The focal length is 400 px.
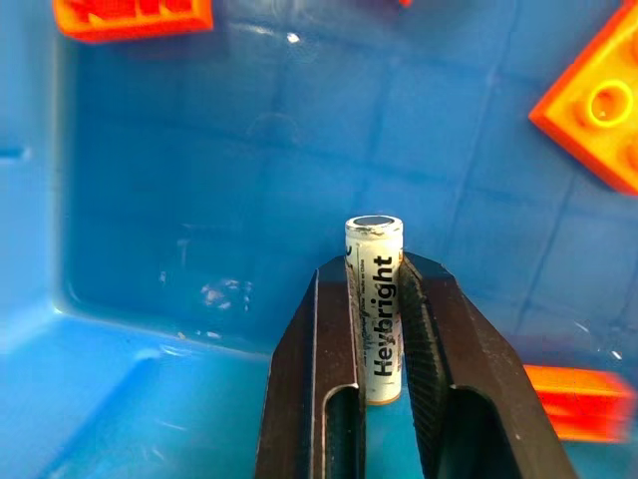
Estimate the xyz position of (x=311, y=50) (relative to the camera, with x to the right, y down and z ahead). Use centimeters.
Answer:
(-0.1, -4.7, 9.7)

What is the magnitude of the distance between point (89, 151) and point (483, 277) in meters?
0.115

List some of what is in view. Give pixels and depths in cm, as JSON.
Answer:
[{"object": "battery", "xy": [374, 310], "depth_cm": 9.6}]

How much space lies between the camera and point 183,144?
0.340 feet

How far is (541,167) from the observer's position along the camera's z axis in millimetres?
103

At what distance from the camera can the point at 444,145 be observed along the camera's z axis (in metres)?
0.102

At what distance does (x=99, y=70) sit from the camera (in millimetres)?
98

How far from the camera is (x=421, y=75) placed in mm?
97

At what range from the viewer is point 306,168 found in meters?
0.105

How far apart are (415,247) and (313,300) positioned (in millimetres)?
43

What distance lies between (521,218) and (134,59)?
0.110 m

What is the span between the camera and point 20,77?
91mm

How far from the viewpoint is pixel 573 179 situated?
4.07 inches

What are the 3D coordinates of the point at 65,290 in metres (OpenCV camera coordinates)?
(-0.074, 0.016, 0.117)

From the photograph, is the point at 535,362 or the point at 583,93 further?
the point at 535,362

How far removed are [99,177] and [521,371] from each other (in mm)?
109
